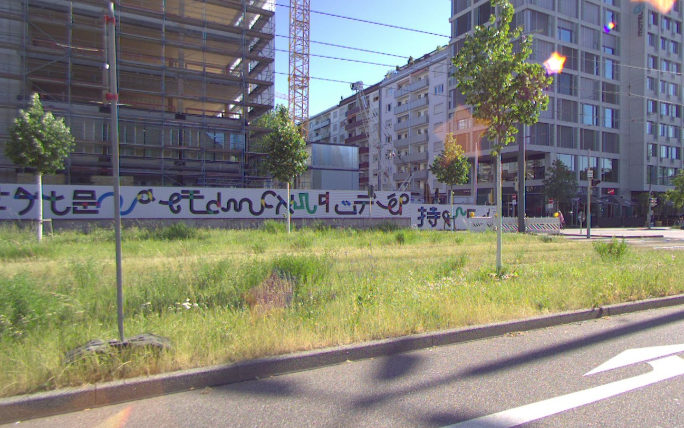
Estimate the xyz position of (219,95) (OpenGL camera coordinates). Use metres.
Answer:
(-12.02, 11.31, -47.76)

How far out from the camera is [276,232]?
21092 millimetres

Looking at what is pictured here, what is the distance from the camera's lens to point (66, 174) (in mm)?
37240

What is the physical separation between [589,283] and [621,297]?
650 millimetres

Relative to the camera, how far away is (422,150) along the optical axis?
76.4 meters

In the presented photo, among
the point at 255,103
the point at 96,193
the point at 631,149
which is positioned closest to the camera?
the point at 96,193

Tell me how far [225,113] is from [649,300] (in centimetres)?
4802

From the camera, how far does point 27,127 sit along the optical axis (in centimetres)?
1855

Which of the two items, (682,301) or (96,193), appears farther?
(96,193)

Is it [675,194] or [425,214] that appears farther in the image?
[675,194]

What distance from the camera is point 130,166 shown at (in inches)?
1539

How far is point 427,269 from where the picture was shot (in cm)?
969

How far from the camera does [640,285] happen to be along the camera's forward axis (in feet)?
23.7

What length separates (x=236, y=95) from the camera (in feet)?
137

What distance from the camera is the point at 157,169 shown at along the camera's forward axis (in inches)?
1505

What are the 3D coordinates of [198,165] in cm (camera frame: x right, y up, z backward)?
(-1211, 399, -4128)

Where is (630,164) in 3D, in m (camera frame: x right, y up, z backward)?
(38.31, 6.33, -58.61)

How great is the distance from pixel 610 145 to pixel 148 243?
195ft

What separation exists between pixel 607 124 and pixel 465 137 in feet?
60.1

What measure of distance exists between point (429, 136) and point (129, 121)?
4833cm

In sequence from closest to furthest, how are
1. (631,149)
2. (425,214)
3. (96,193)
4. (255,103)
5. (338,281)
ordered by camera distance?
(338,281) < (96,193) < (425,214) < (255,103) < (631,149)

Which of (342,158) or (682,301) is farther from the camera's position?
(342,158)

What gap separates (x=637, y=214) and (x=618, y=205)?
29.2 feet
